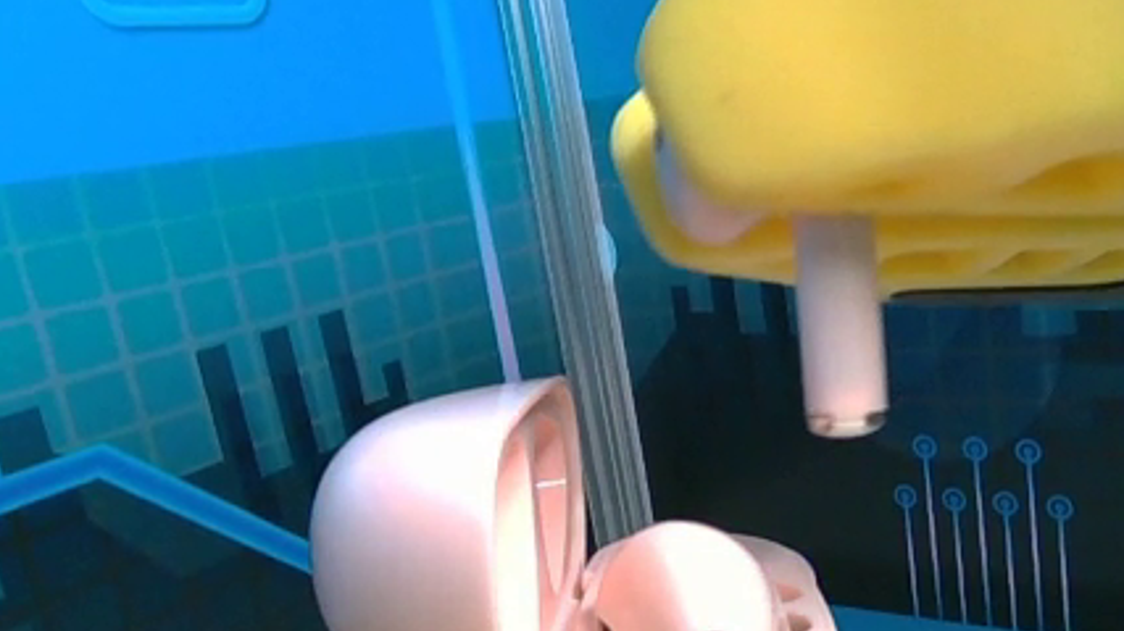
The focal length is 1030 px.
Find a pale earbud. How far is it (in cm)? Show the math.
Pixel: (690, 616)
Edge pixels: (593, 613), (780, 613)
Size in pixels = 780 − 593 = 187 px
Real size ≈ 1.2 cm
Depth = focal length × real size / size in pixels = 1030 × 1.2 / 187 = 6.6 cm
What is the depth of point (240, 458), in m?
0.607
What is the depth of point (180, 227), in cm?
57.9
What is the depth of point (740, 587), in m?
0.065
